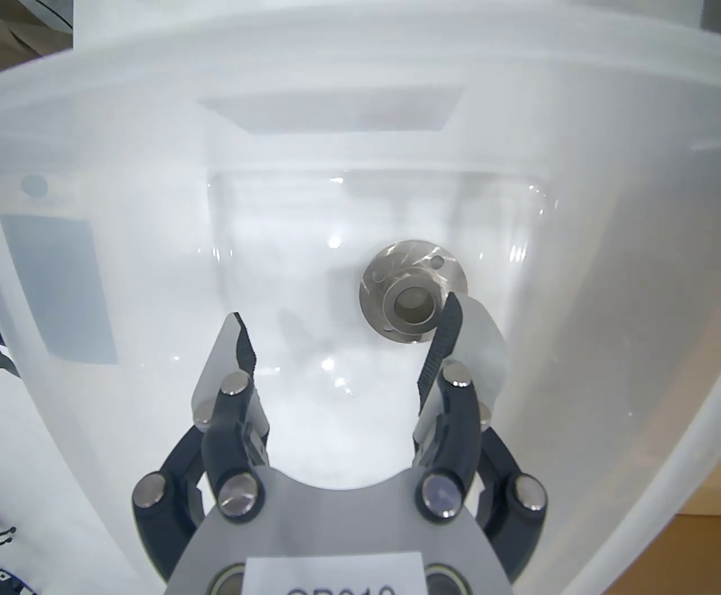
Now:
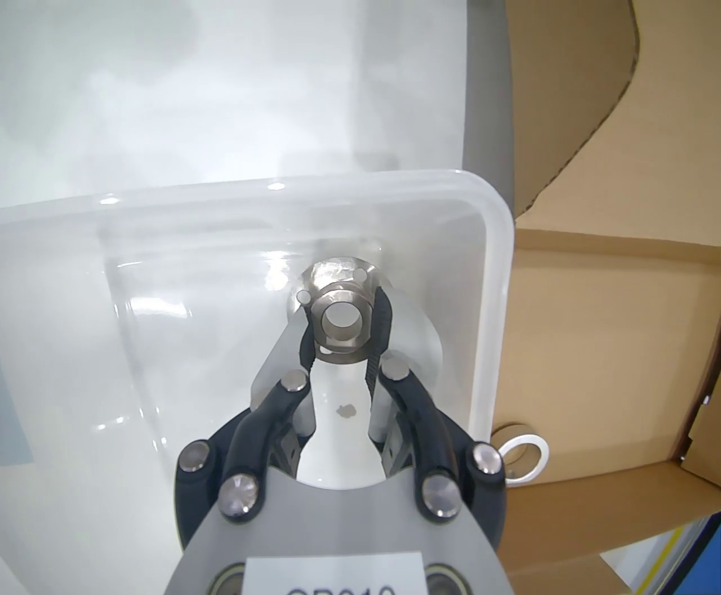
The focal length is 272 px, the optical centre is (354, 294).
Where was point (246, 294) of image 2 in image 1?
[355, 235]
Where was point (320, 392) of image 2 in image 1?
[414, 363]
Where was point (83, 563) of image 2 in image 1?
[143, 473]
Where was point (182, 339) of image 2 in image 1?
[277, 275]
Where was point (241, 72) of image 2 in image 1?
out of view
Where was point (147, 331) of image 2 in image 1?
[242, 260]
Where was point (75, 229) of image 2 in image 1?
[179, 133]
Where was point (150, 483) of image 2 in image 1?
hidden
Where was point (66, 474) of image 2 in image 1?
[142, 389]
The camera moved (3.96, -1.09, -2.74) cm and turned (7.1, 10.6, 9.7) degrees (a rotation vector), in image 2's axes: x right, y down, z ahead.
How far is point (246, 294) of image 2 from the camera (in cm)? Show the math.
Same point in image 1: (355, 235)
Lens distortion: small
Corrected for the turn = (355, 235) rotated by (-7.1, -10.6, -9.7) degrees = (298, 274)
Shift in x = 298 - 246 = 52 px
Pixels from centre = 298 - 354 = -56 px
Depth = (focal length * move right - pixels from centre * move ahead) / shift = (272 * 3.96 - (-56) * (-2.74)) / 52 = (1077.12 - 153.44) / 52 = 923.68 / 52 = 17.8 cm
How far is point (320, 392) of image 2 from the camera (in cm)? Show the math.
Same point in image 1: (414, 363)
Lens distortion: small
Corrected for the turn = (414, 363) rotated by (-7.1, -10.6, -9.7) degrees = (378, 391)
Shift in x = 378 - 320 = 58 px
Pixels from centre = 378 - 354 = 24 px
Depth = (focal length * move right - pixels from centre * move ahead) / shift = (272 * 3.96 - 24 * (-2.74)) / 58 = (1077.12 - (-65.76)) / 58 = 1142.88 / 58 = 19.7 cm
